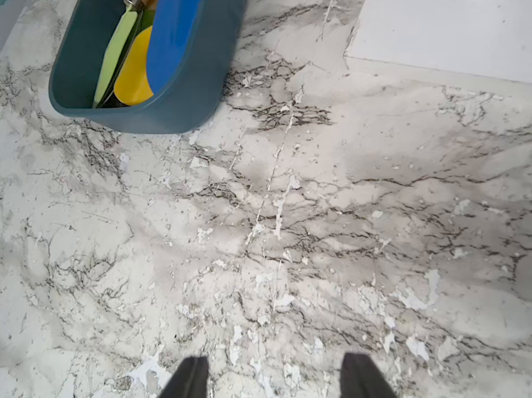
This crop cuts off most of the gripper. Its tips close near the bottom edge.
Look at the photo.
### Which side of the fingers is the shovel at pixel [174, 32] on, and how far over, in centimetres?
Left 7 centimetres

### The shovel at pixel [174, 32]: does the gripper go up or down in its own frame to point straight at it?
Up

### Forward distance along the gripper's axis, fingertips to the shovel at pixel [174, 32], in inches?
10 inches

